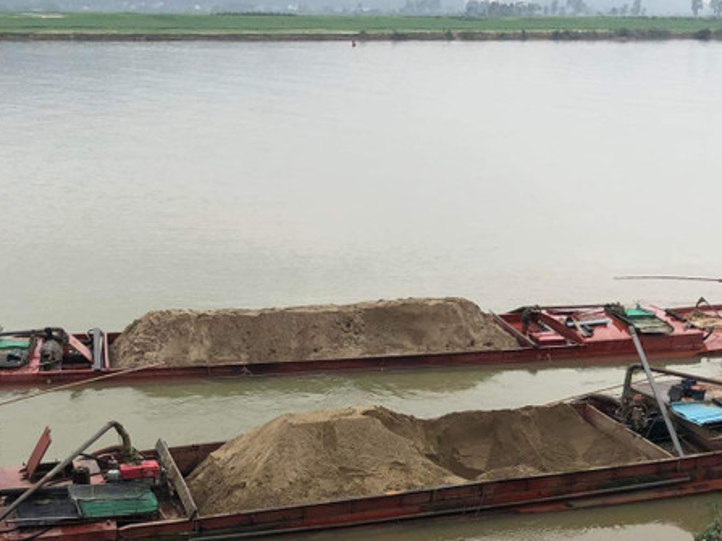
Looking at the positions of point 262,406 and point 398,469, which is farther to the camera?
point 262,406

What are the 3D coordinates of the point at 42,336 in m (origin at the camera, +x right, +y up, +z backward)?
(-6.71, -1.40, -22.17)

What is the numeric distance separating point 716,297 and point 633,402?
1283cm

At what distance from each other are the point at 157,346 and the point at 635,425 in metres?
9.96

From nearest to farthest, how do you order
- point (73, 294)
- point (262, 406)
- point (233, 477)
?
1. point (233, 477)
2. point (262, 406)
3. point (73, 294)

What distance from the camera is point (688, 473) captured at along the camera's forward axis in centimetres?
1710

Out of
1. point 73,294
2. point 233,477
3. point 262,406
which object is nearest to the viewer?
point 233,477

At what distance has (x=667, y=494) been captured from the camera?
56.1 ft

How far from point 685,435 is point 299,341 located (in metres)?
8.57

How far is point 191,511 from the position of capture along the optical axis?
14.8 m

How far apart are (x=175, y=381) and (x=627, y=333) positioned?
10.5 metres

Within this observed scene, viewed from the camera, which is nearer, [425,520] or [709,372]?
[425,520]

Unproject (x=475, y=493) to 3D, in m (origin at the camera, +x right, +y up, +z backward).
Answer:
(1.74, -3.40, -16.07)

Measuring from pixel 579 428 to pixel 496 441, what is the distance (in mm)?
1514

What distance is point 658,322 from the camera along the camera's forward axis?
2514cm

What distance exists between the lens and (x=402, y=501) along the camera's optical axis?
616 inches

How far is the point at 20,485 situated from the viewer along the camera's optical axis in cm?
1544

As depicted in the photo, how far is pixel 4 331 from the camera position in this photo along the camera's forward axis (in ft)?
78.2

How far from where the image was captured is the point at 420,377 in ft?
76.1

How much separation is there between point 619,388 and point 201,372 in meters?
8.54

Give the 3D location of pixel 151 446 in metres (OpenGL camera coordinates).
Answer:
(-3.85, -3.23, -19.23)

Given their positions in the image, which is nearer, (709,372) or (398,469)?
(398,469)

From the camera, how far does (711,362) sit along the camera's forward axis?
79.7ft
